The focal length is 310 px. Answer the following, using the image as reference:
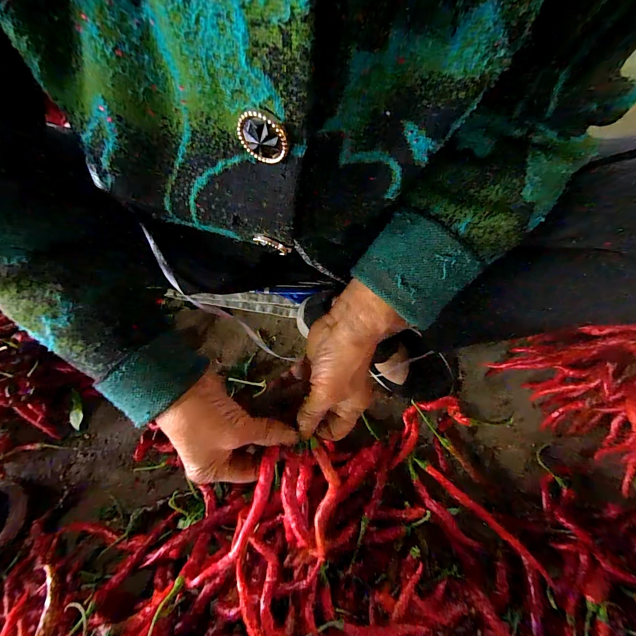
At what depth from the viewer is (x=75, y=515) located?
0.38m

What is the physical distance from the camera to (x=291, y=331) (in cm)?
45.9

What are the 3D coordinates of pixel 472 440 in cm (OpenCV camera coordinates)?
(20.7, 16.5, 41.5)

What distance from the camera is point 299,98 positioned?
12.4 cm

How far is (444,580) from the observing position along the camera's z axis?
34.4cm

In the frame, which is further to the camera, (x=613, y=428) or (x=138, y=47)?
(x=613, y=428)

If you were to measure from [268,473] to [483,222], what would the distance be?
250 millimetres

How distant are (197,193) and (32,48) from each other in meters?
0.08

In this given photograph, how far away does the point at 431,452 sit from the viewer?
404mm

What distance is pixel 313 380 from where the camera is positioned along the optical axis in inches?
9.82

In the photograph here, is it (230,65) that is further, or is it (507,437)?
(507,437)

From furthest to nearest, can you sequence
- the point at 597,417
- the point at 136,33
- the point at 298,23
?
the point at 597,417, the point at 136,33, the point at 298,23

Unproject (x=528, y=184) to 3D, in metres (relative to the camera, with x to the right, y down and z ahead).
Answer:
(0.143, -0.091, 0.210)

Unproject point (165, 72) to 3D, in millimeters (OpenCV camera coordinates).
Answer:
(-69, -110, 139)

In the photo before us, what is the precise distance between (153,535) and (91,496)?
0.10 metres

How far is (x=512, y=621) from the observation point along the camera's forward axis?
1.063 ft

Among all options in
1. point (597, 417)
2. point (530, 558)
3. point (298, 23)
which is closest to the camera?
point (298, 23)

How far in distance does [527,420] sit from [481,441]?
0.07 metres

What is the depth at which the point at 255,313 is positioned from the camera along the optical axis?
46.0 centimetres

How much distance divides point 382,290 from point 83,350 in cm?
21.3

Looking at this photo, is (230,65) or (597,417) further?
(597,417)

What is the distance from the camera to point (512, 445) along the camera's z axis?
41.0 centimetres

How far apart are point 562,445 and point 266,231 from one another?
458 millimetres
